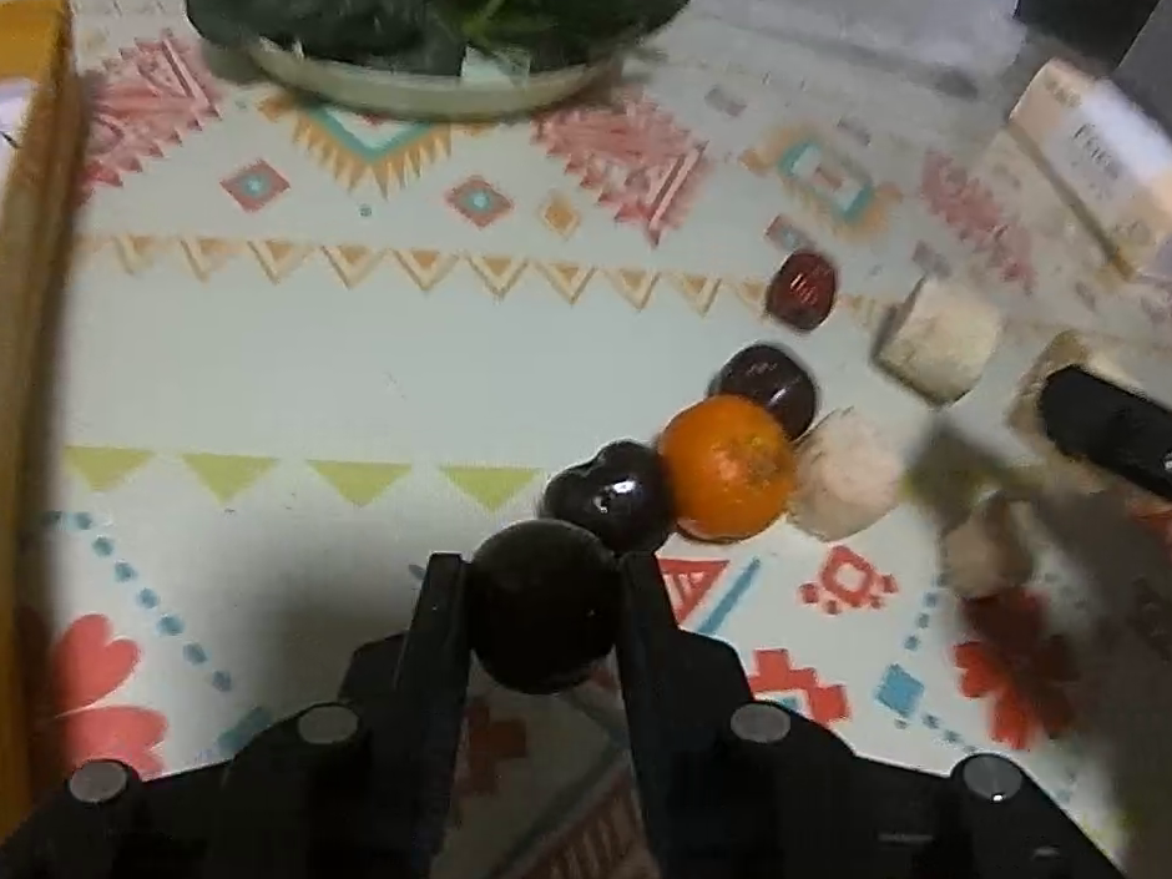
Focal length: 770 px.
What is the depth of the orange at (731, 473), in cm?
17.4
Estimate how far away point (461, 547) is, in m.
0.17
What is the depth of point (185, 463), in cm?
16.2
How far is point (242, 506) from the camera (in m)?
0.16
